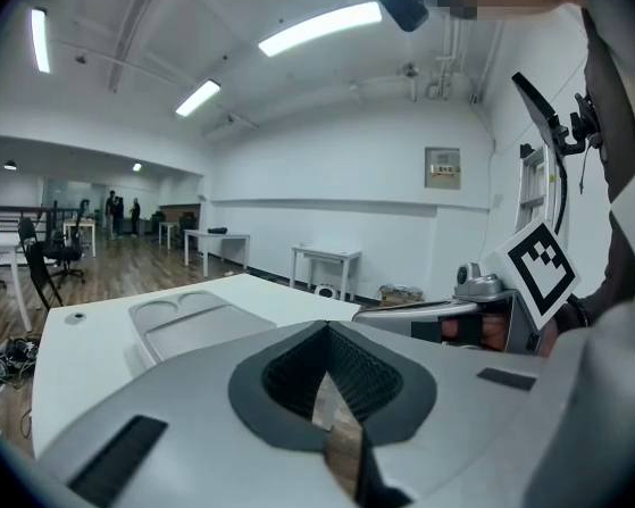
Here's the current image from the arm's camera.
What distance separates the point at <180, 275> from the camera? Say it as you would aloud. -> Two hundred forty-nine centimetres.
What distance separates the point at <410, 175> from the camera? Say it as you would aloud. -> One hundred eighty-eight centimetres.
What distance separates the point at <428, 300> from the camera? Say it as you would aloud. -> One hundred ninety-six centimetres.
What distance separates the point at <305, 211> from the camera? Say it as you would aloud. -> Two hundred seventy-two centimetres.
What distance separates the point at <311, 155> from the camera? Say it as you would aloud. -> Two hundred forty-eight centimetres.
What distance separates the point at <335, 156> from the camera? Say it as you would aloud. -> Two hundred thirty centimetres.
Please tell me the depth of the point at <274, 156> as seen from the camera. Say it as you would aloud. -> Two hundred eighty-two centimetres.
Compute the norm of the vector from the point at <335, 156> to the point at <274, 156>. Say it as you would aloud. -> One hundred twenty-three centimetres.
